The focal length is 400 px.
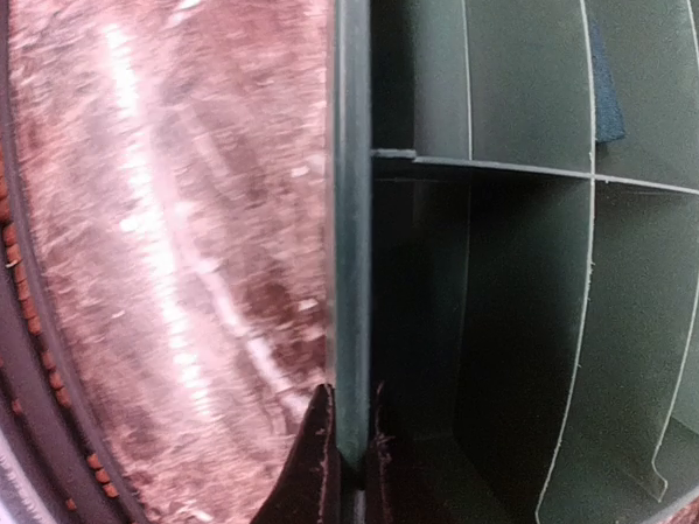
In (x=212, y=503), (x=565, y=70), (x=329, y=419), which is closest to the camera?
(x=329, y=419)

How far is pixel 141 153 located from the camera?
123mm

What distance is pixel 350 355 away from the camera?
60 millimetres

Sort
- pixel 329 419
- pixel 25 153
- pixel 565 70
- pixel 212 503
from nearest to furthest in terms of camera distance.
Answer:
pixel 329 419 → pixel 565 70 → pixel 25 153 → pixel 212 503

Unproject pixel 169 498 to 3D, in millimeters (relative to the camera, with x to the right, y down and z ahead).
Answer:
(-81, 107, 146)

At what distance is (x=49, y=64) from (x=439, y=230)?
16.1 centimetres

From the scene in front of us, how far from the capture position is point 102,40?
11.2 centimetres

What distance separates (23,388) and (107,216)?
0.088 m

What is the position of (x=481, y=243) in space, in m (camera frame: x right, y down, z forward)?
(0.045, -0.006, 0.133)

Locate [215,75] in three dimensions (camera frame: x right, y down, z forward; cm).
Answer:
(-4.7, -6.5, 12.3)

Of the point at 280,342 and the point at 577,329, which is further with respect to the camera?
the point at 280,342

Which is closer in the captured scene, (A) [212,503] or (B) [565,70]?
(B) [565,70]

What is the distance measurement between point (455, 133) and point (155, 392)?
5.90 inches

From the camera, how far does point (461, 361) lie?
0.476ft

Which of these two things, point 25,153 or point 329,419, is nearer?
point 329,419

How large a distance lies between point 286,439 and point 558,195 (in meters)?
0.133

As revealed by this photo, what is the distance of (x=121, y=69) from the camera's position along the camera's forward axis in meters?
0.116

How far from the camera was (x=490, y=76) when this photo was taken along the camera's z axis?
12.1 centimetres

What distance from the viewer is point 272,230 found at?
0.448 feet

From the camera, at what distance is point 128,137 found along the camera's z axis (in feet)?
0.397

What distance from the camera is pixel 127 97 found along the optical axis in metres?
0.118

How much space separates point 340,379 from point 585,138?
0.081 metres

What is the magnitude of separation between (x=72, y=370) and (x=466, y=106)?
18.4 centimetres
